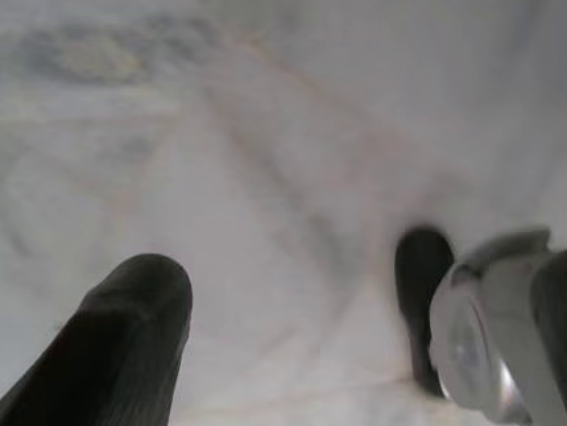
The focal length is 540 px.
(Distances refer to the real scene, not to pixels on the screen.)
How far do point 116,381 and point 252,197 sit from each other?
1.833ft

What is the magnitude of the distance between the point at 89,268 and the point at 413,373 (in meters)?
0.408

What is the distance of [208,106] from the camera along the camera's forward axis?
629mm

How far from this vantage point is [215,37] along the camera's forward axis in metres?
0.625

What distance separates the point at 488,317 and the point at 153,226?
1.549 ft

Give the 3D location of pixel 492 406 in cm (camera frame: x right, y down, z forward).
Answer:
(10.3, 9.5, 25.1)

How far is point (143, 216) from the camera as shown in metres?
0.651

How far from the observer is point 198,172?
25.00 inches

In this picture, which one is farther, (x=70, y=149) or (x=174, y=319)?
(x=70, y=149)

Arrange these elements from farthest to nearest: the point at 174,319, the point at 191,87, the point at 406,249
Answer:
the point at 191,87 → the point at 406,249 → the point at 174,319

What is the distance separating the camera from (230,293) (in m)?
0.633

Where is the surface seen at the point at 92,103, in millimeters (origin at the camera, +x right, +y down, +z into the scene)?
(-222, -127, 659)

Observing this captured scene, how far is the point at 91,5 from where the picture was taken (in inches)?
25.80

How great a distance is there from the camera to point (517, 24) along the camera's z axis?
56.1cm

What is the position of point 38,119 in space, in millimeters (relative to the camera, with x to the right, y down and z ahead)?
(-291, -111, 675)

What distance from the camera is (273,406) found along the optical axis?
0.627 m

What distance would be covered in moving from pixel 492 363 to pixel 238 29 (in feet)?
1.595

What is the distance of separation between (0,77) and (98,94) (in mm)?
128

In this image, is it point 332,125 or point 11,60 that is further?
point 11,60

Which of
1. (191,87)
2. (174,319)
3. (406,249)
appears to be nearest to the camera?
(174,319)

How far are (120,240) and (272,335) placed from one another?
0.214 metres

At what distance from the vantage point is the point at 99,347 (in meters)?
0.070

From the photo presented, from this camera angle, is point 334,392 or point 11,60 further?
point 11,60
